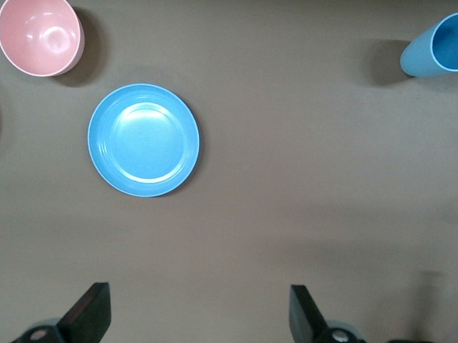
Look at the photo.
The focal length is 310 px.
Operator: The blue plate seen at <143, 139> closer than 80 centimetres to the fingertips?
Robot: Yes.
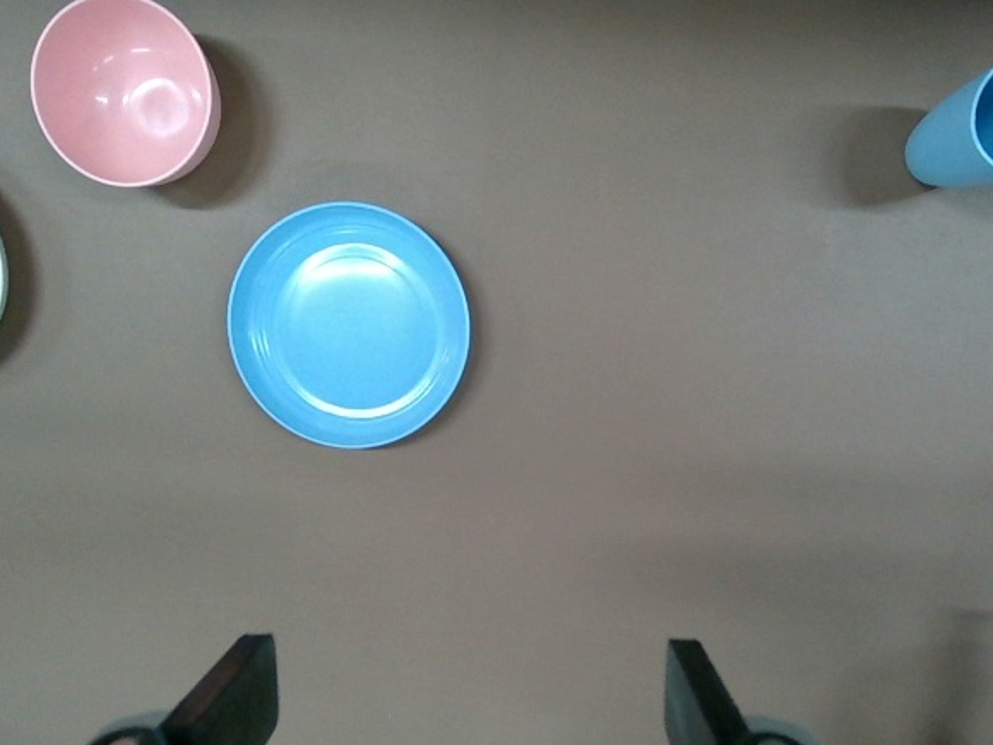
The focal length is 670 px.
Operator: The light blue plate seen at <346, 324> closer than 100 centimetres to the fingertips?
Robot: Yes.
